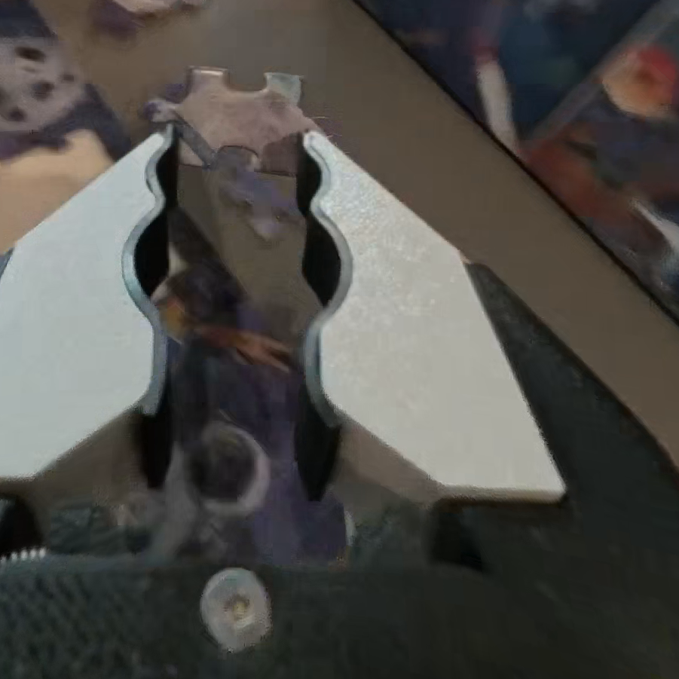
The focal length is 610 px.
Query: Which is nearer in depth, the surface at (157, 499) or the surface at (631, 258)?
Result: The surface at (157, 499)
Query: How much distance separates the camera from the surface at (254, 429) (inches)?
Result: About 8.9 in
Query: How far is the surface at (658, 123) from me, looking through this camera (inches)?
Result: About 10.1 in
Query: The surface at (386, 73) and the surface at (577, 61): which of them is farther from the lens?
Result: The surface at (386, 73)
Query: Length of the straight line joining the surface at (584, 140) and the surface at (254, 429) (inches)?
Result: About 7.4 in
Query: I'd like the distance from the camera to the surface at (584, 140). In inches, please.
Result: About 10.8 in
